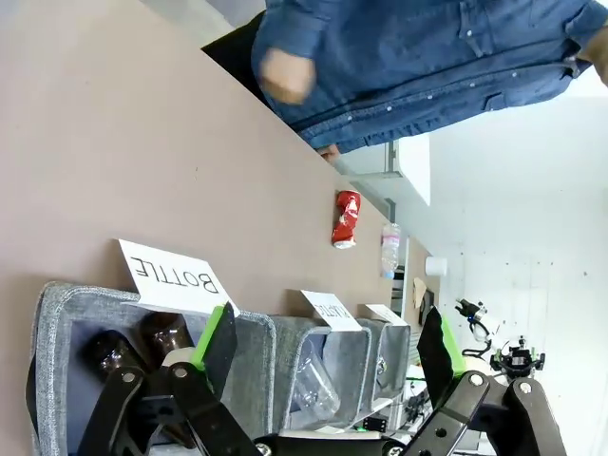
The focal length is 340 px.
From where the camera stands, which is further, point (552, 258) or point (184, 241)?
point (552, 258)

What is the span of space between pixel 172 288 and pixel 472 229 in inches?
153.02

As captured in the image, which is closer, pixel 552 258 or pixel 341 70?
pixel 341 70

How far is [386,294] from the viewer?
3.558ft

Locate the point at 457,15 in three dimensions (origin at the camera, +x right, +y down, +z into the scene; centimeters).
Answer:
(24.7, -35.0, 43.8)

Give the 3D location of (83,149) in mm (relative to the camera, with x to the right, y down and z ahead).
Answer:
(-238, -90, 312)

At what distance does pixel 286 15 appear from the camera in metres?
0.53

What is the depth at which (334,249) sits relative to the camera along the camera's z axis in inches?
31.20

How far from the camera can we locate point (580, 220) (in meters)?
2.88

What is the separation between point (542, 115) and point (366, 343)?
2783 mm

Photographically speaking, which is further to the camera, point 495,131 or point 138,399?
point 495,131

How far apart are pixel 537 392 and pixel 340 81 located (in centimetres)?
63.7

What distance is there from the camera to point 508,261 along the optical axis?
3.27 m

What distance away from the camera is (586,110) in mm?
2020

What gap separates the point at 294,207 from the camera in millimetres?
654

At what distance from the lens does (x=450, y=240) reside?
3747 millimetres

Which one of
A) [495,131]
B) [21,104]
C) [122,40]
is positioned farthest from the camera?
[495,131]

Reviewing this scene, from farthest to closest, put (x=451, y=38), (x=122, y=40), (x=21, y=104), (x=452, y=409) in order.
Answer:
(x=451, y=38), (x=122, y=40), (x=21, y=104), (x=452, y=409)

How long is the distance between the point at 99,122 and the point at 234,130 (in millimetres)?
228

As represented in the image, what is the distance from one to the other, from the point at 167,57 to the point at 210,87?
0.09m

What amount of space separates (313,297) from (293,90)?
399 mm

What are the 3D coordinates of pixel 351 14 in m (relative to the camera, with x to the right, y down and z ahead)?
(0.082, -0.381, 0.515)

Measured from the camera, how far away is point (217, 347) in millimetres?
124
